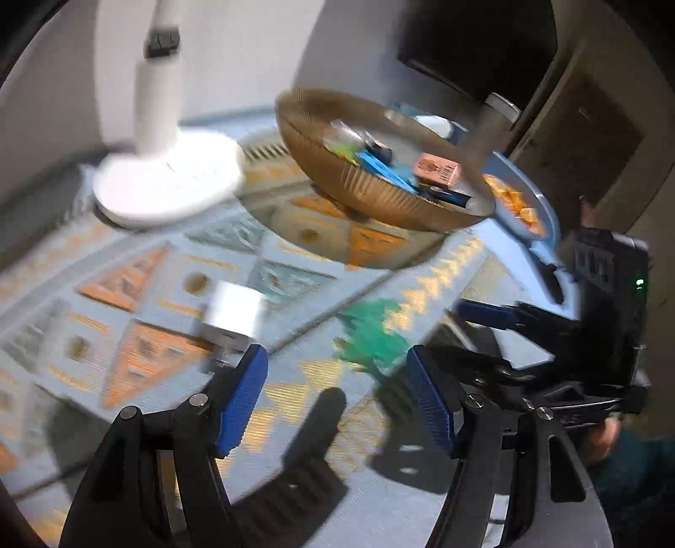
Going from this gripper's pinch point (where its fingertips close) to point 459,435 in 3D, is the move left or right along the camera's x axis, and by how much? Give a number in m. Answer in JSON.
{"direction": "right", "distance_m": 0.037}

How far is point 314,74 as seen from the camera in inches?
11.93

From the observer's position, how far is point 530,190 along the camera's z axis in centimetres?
43.8

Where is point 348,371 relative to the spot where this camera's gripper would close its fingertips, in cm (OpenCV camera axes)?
(0.9, 2.1, 2.4)

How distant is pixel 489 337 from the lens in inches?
8.47

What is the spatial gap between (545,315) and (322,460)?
197mm

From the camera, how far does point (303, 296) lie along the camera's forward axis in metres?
0.176

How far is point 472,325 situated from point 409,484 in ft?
0.501

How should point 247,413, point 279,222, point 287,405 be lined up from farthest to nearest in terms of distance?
point 279,222
point 287,405
point 247,413

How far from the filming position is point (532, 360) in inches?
8.65

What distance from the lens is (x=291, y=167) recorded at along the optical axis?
264 mm

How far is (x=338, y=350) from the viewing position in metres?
0.161

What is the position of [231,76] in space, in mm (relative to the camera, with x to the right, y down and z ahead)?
(-130, -258, 232)

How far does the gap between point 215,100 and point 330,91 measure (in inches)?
6.01

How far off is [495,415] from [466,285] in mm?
209

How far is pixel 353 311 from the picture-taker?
0.183m

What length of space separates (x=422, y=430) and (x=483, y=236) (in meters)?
0.295

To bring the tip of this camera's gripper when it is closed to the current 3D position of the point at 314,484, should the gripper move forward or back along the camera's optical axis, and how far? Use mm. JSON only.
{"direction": "back", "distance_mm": 23}

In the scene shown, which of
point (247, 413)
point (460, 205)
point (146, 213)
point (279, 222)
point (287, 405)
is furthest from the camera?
point (460, 205)

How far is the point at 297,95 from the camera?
245mm

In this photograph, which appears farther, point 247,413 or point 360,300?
point 360,300

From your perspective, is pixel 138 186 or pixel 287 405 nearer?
pixel 287 405

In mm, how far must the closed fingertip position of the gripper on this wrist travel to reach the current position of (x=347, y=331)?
42

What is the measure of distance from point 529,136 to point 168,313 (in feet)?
6.406

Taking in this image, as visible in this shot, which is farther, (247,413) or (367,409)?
(367,409)

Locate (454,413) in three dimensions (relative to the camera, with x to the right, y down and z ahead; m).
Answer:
(0.037, 0.040, 0.066)

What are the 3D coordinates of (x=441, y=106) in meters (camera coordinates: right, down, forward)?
(0.289, -0.478, 0.545)
